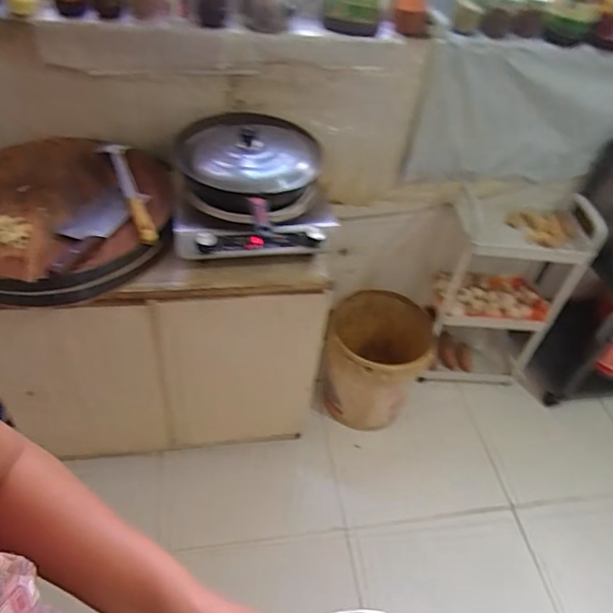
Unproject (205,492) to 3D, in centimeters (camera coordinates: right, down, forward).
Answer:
(-26.8, 49.0, 133.7)

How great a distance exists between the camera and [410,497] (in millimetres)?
1395

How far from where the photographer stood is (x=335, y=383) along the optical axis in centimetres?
151.8

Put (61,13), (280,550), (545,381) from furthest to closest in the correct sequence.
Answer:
(545,381), (280,550), (61,13)

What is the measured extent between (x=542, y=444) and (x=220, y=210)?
1192 millimetres

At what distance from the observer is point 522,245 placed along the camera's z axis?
133.8cm

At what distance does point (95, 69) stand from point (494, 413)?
1.42m

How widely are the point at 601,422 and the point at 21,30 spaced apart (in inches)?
72.31

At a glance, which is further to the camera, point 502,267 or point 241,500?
point 502,267

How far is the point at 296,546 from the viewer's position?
1298mm

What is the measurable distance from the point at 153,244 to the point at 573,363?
122.4cm

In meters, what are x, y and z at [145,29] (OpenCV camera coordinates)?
(-0.315, -0.544, 0.994)

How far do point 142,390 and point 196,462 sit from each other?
1.203 ft

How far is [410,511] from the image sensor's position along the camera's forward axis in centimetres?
136.5

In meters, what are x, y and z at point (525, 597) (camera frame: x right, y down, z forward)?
(0.540, 0.718, 1.252)

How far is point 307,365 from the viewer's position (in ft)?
3.68

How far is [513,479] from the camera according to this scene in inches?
57.32

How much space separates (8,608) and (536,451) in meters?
1.54

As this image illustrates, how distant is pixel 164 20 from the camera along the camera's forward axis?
39.33 inches

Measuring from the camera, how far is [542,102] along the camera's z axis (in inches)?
49.28

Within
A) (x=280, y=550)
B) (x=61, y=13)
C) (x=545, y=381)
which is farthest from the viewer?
(x=545, y=381)

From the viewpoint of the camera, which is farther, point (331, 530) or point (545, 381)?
point (545, 381)

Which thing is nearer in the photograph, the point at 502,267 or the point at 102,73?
the point at 102,73
